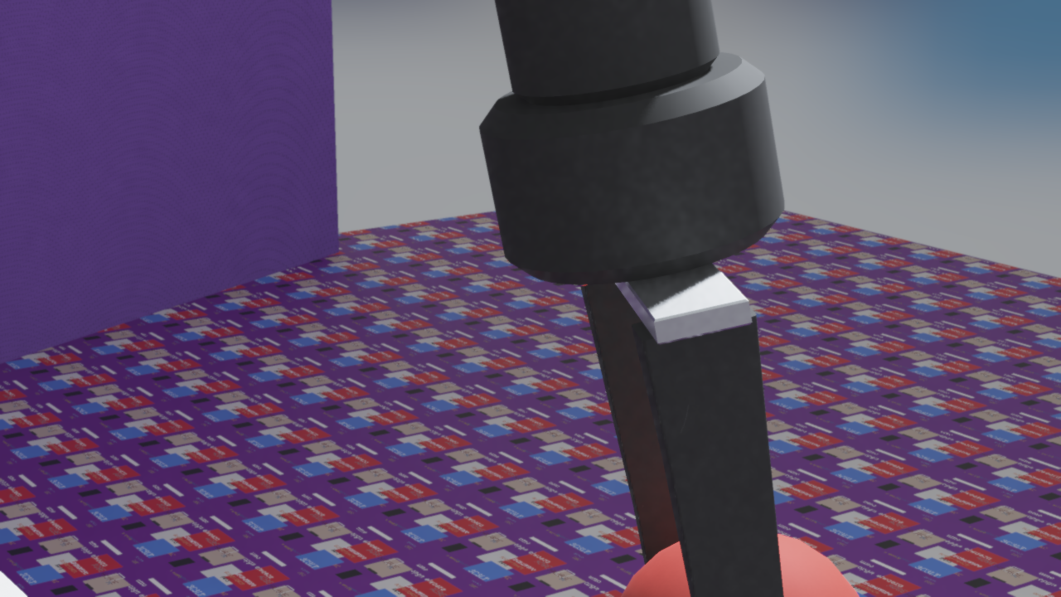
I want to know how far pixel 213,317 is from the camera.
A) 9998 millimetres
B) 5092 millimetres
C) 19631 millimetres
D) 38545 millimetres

B) 5092 millimetres

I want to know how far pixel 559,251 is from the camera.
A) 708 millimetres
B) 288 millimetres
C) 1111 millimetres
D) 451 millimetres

D) 451 millimetres

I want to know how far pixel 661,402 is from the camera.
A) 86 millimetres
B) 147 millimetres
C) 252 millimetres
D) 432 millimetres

D) 432 millimetres

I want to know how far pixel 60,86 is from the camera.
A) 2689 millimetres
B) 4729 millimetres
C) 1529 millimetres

B) 4729 millimetres

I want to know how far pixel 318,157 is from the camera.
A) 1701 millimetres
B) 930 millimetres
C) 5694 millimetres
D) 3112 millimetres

C) 5694 millimetres

